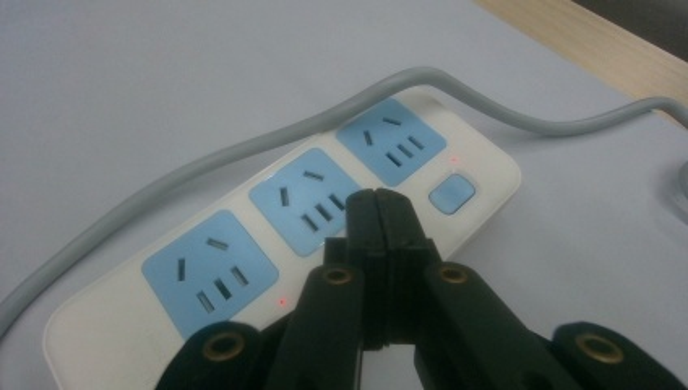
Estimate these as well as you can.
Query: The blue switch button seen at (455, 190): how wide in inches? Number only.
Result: 0.5
